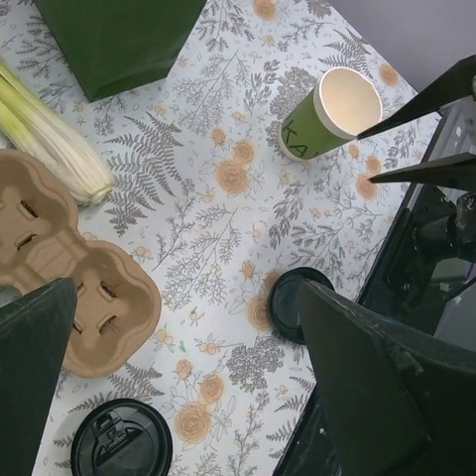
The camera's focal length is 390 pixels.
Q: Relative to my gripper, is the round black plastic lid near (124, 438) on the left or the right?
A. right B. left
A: B
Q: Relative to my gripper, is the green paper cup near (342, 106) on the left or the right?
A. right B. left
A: A
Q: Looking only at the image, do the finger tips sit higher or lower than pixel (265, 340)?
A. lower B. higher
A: B
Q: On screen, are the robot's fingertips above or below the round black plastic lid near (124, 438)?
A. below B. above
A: B
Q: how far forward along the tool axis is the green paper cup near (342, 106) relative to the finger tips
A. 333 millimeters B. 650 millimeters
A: A
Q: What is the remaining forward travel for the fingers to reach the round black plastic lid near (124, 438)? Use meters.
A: 0.008 meters
